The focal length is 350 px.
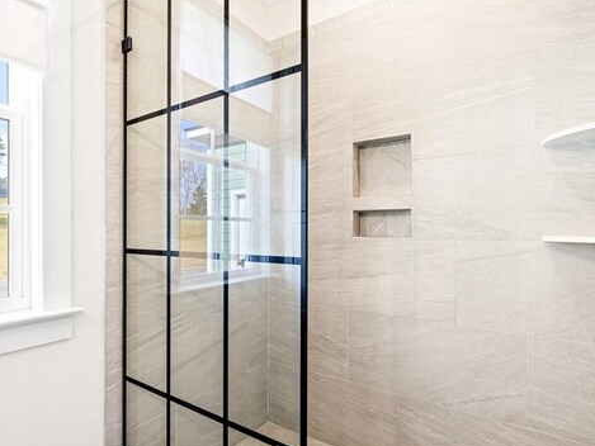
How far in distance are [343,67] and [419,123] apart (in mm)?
513

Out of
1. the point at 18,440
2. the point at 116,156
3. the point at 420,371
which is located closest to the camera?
the point at 18,440

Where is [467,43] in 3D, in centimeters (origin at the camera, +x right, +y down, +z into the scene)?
(71, -75, 155)

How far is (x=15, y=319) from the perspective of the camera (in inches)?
38.5

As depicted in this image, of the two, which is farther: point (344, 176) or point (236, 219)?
point (344, 176)

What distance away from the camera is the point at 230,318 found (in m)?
1.03

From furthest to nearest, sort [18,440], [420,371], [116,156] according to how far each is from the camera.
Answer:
[420,371]
[116,156]
[18,440]

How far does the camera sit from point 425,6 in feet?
5.40

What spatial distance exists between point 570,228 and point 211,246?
4.25ft

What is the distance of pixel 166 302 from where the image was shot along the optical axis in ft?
3.93

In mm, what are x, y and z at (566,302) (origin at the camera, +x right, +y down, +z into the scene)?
(992, 297, 1339)

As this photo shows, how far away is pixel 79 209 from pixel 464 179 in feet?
4.96

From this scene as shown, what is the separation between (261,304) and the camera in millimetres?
961

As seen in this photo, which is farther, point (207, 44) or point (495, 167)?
point (495, 167)

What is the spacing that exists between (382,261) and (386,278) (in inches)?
3.2

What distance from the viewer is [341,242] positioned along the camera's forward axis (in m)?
1.83

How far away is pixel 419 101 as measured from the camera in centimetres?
164

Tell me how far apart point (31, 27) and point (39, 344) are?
3.16ft

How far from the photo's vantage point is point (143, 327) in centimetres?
126

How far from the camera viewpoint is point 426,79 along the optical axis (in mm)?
1631

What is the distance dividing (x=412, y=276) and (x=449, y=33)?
1079 mm

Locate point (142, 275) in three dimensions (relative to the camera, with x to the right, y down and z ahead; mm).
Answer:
(-576, 197, 1270)
